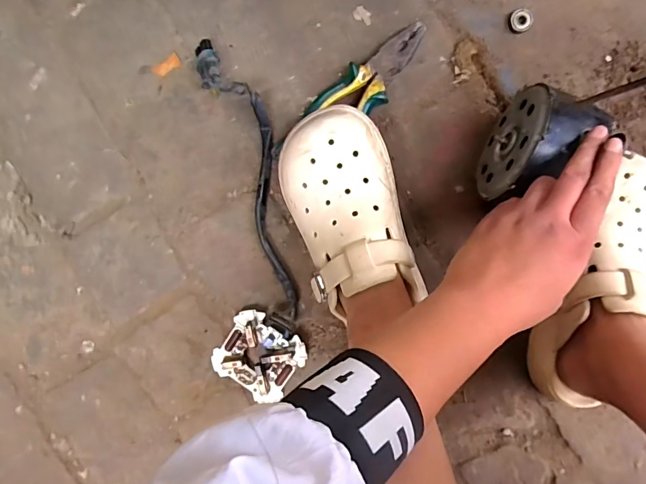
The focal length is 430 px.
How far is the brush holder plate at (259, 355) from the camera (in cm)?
47.8
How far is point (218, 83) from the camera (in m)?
0.431
